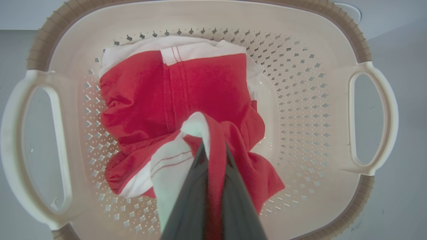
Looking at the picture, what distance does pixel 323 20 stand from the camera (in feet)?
0.47

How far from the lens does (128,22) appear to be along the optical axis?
0.14 m

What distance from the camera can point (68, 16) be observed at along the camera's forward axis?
122 mm

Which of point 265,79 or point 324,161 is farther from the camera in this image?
point 265,79

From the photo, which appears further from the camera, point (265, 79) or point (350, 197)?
point (265, 79)

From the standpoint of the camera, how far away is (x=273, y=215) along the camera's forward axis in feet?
0.57

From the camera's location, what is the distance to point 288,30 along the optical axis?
16.6 centimetres

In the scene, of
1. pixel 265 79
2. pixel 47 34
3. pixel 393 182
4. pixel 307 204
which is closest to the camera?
pixel 47 34

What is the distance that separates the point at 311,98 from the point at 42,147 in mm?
372

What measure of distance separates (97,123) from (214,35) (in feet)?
0.50

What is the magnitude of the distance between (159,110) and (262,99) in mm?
160

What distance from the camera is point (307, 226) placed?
0.494 ft

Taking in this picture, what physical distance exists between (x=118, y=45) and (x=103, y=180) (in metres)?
0.14

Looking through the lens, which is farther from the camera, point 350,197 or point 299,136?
point 299,136

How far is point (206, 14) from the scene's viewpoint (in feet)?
0.50

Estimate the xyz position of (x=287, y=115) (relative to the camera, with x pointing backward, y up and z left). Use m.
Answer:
(-0.215, 0.000, -0.098)

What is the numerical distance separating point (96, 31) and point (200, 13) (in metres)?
0.10

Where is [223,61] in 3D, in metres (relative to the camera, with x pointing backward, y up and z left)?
(-0.157, 0.052, -0.010)

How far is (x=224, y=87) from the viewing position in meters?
0.16

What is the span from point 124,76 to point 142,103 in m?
0.03

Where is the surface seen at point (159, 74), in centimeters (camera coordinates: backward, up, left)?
(-15.6, 4.0, 5.2)

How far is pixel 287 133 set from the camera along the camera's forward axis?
0.22 m

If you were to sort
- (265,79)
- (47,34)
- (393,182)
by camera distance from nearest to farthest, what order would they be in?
(47,34)
(265,79)
(393,182)
